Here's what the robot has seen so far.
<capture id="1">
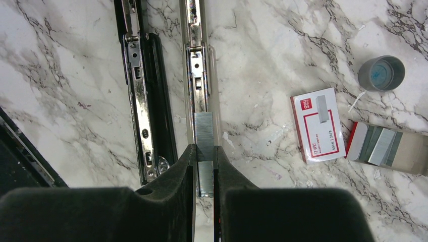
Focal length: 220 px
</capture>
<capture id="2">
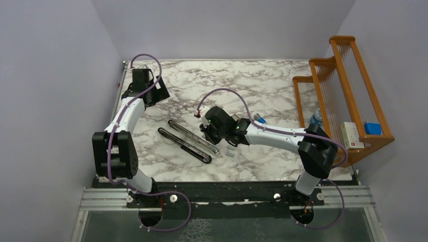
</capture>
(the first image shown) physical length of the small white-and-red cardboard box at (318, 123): 6.7 cm
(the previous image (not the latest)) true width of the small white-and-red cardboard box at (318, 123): 4.1 cm
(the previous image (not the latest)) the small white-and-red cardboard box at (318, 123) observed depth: 20.9 cm
